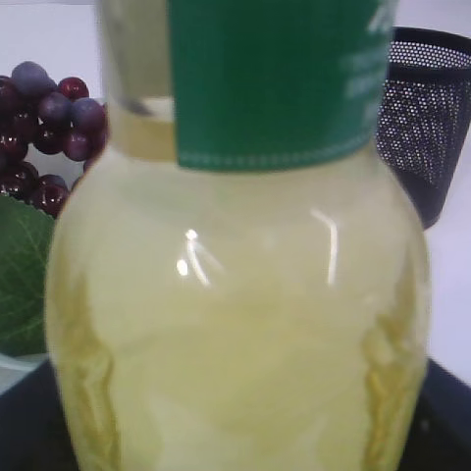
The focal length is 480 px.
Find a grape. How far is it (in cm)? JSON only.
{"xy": [86, 112], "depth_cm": 25.4}
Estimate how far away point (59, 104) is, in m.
0.257
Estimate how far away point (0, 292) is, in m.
0.198
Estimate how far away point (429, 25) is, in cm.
71.9
